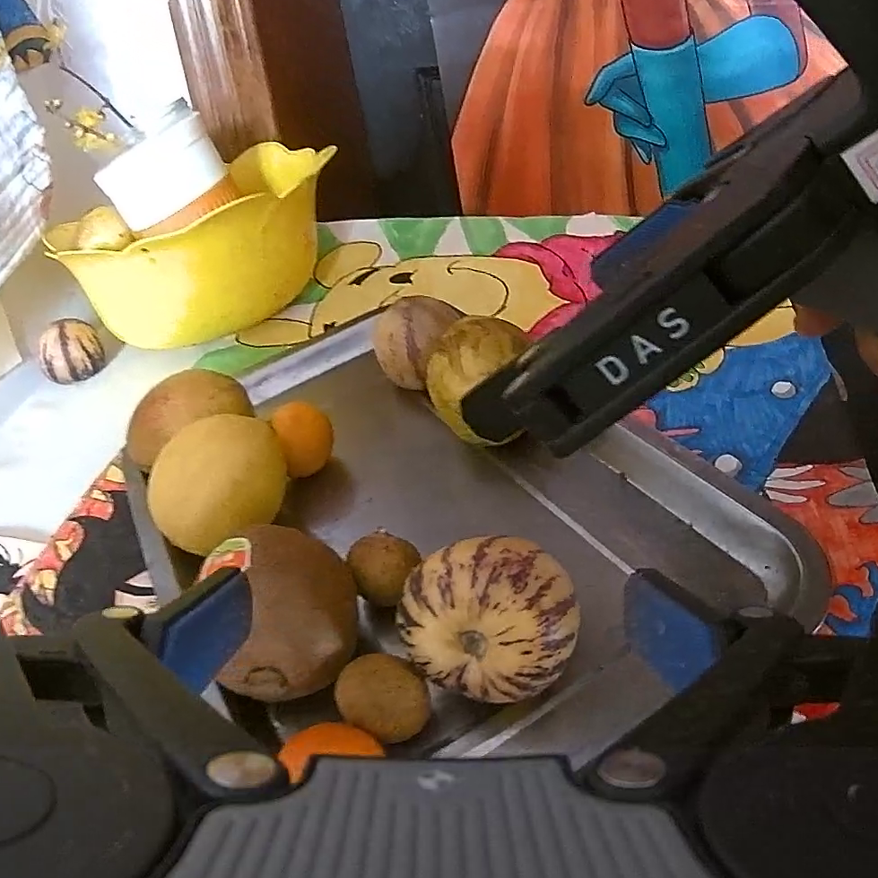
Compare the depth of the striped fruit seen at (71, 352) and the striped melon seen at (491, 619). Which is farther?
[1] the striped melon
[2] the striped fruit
[2] the striped fruit

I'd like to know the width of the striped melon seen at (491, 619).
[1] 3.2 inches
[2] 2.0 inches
[2] 2.0 inches

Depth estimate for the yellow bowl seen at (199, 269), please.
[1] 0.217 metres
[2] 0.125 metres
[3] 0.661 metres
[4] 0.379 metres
[4] 0.379 metres

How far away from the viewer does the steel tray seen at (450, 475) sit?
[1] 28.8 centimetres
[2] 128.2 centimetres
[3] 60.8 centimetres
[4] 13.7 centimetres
[1] 28.8 centimetres

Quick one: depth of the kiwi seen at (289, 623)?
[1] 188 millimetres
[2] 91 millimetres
[1] 188 millimetres

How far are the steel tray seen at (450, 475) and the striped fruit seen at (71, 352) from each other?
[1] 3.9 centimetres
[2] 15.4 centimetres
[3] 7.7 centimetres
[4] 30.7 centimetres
[4] 30.7 centimetres

